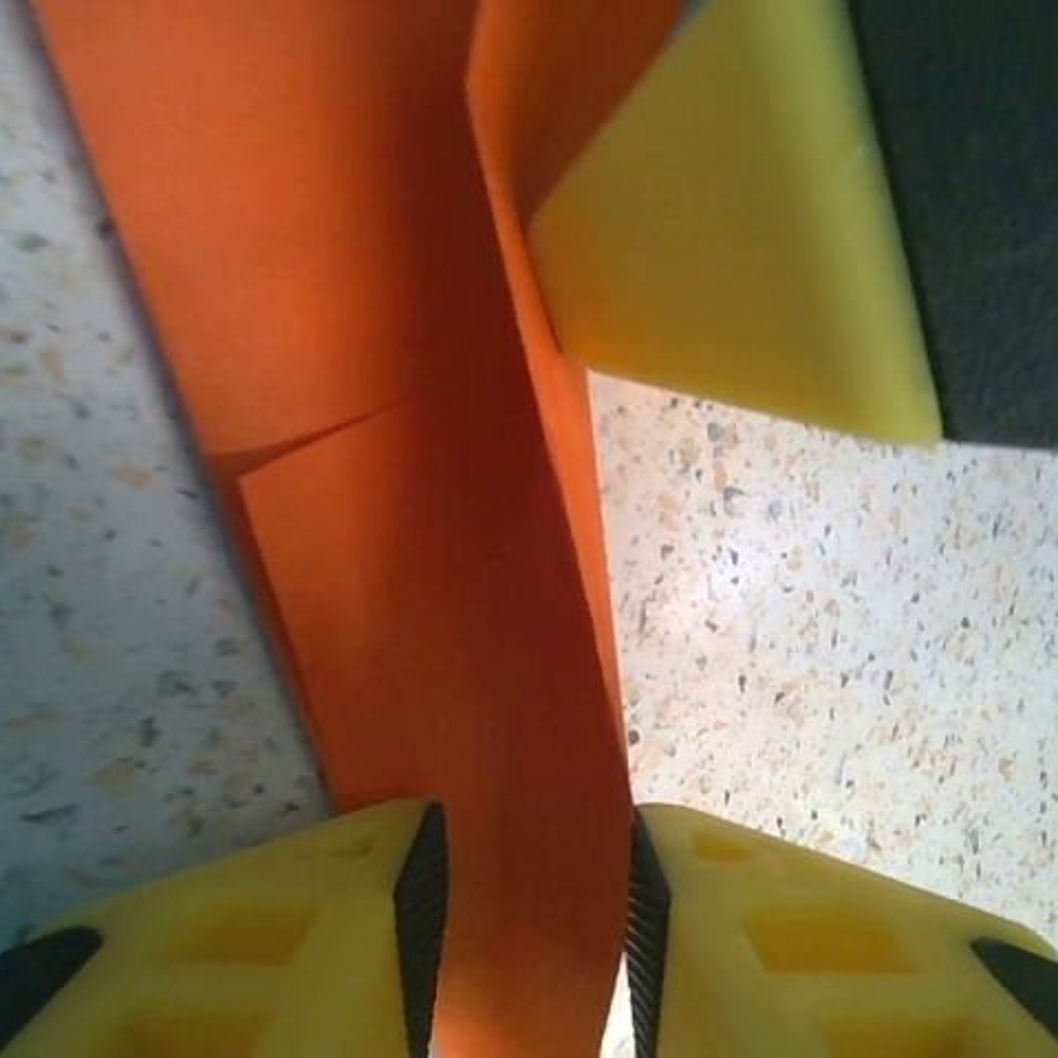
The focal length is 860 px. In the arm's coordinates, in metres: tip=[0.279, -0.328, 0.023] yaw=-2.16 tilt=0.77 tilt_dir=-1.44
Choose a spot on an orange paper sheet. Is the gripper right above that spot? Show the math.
Orange paper sheet: at (325, 170)
Where the gripper would land: (495, 823)
Gap right in the image ~ -0.021 m
Gap up in the image ~ 0.071 m
Image right, in the arm's axes = (cos(yaw), sin(yaw)) = (cos(-2.16), sin(-2.16)) = (-0.556, -0.831)
Image up, in the arm's axes = (-sin(yaw), cos(yaw)) = (0.831, -0.556)
Move = gap right * image right + gap up * image up = -0.021 * (-0.556, -0.831) + 0.071 * (0.831, -0.556) = (0.071, -0.022) m
New position = tip + move = (0.279, -0.328) + (0.071, -0.022) = (0.350, -0.350) m
Length of the move = sqrt(0.071**2 + (-0.022)**2) = 0.074 m
Lined up (within 0.02 m)? 0.074 >= 0.02, so no
